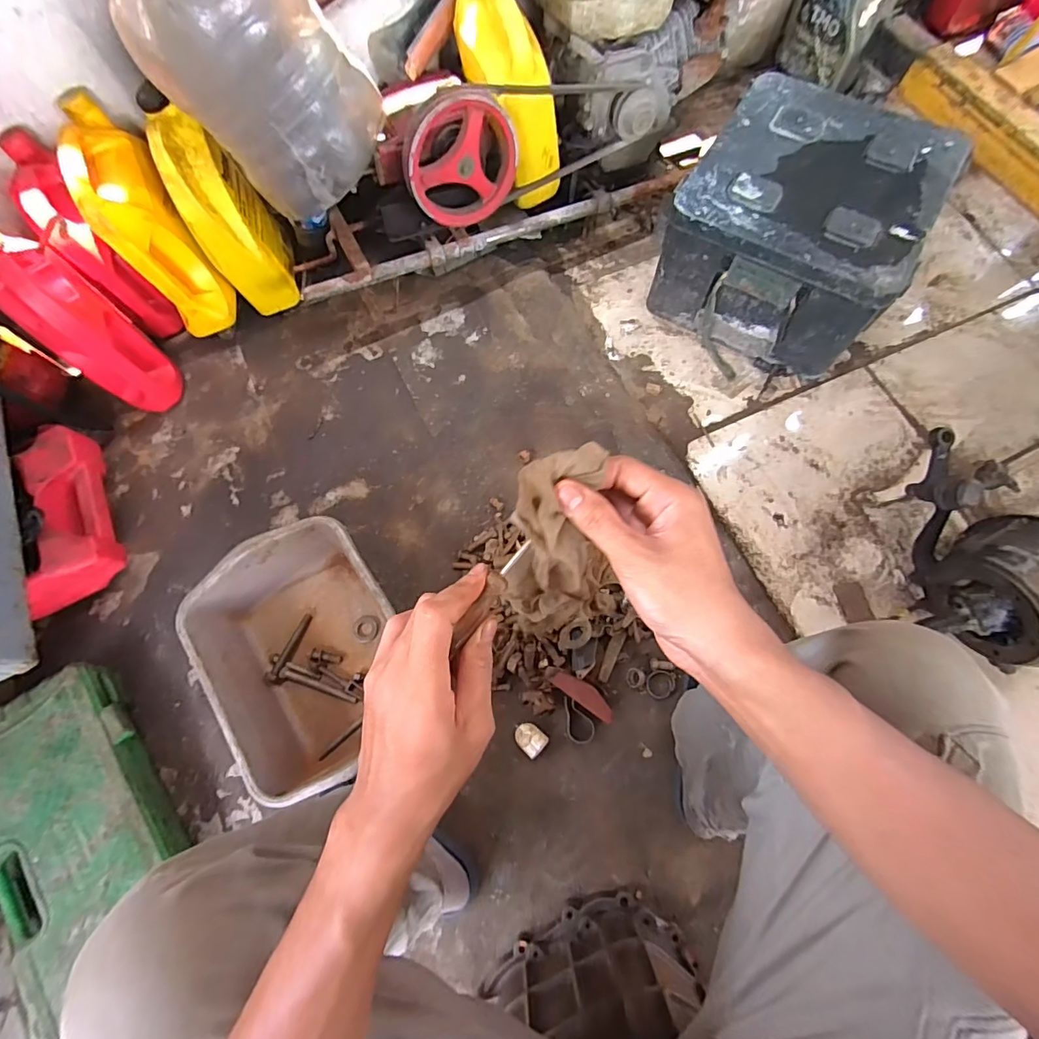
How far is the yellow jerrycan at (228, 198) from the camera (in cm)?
90.1
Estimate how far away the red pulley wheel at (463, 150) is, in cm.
81.0
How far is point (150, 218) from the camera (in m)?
0.79
